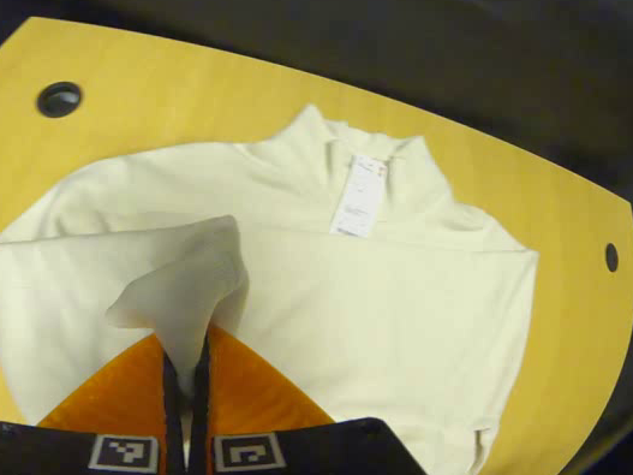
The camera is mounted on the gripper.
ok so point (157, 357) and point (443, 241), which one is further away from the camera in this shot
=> Point (443, 241).
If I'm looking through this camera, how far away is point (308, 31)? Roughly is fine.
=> Approximately 14 inches.
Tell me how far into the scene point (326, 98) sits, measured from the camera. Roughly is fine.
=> Approximately 16 inches.
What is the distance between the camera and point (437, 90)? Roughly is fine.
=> Approximately 16 inches.
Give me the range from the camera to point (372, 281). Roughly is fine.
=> Approximately 14 inches.
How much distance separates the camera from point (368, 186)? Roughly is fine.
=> Approximately 15 inches.
